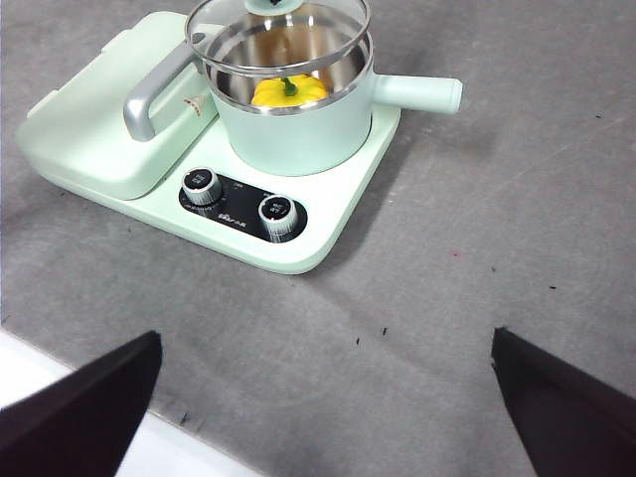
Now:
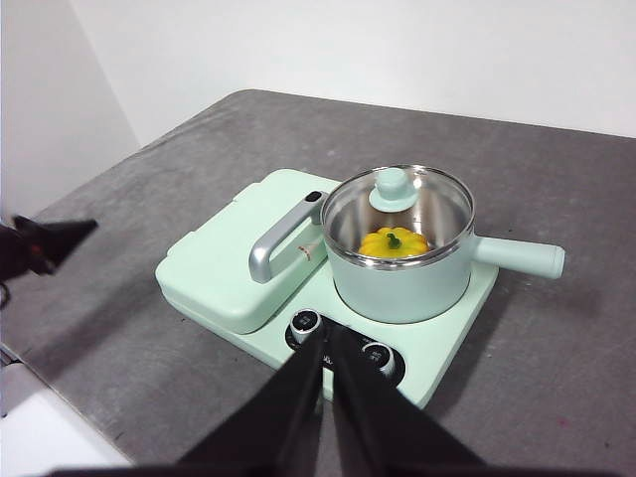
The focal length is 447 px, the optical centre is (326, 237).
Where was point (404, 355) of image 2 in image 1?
[306, 205]
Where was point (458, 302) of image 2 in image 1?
[359, 151]
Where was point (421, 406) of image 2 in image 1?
[324, 254]
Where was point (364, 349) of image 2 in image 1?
[263, 202]
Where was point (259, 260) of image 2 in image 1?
[136, 114]
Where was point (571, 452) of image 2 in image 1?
[462, 279]
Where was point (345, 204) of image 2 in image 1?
[233, 46]
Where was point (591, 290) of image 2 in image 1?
[487, 132]
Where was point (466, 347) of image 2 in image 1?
[369, 196]
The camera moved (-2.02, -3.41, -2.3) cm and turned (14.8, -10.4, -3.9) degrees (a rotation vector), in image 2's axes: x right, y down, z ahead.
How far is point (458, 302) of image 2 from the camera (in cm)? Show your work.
In image 1: (359, 151)
Lens distortion: small
With the camera's turn undone = (359, 151) rotated by (-14.8, 10.4, 3.9) degrees = (444, 272)
Parallax in y = 272 - 302 = -30 px
Pixels from centre = 272 - 237 = 35 px
Depth = (focal length * move down - pixels from centre * move ahead) / parallax = (447 * (-3.41) - 35 * (-2.3)) / (-30) = (-1524.27 - (-80.5)) / (-30) = -1443.77 / (-30) = 48.1 cm
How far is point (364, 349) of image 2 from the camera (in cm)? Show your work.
In image 1: (263, 202)
Lens distortion: small
With the camera's turn undone = (263, 202) rotated by (-14.8, 10.4, 3.9) degrees = (343, 317)
Parallax in y = 317 - 349 = -32 px
Pixels from centre = 317 - 237 = 80 px
Depth = (focal length * move down - pixels from centre * move ahead) / parallax = (447 * (-3.41) - 80 * (-2.3)) / (-32) = (-1524.27 - (-184)) / (-32) = -1340.27 / (-32) = 41.9 cm
